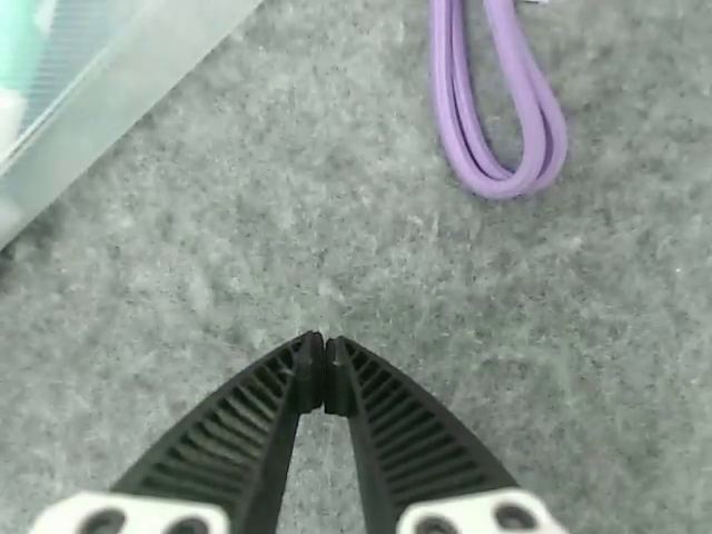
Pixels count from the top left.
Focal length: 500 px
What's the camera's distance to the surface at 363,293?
about 13.5 centimeters

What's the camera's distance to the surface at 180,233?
about 13.9 centimeters

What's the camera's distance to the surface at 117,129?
about 14.2 centimeters

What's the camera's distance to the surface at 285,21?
about 14.4 centimeters

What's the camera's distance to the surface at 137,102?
about 14.3 centimeters

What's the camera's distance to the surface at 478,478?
about 8.1 centimeters

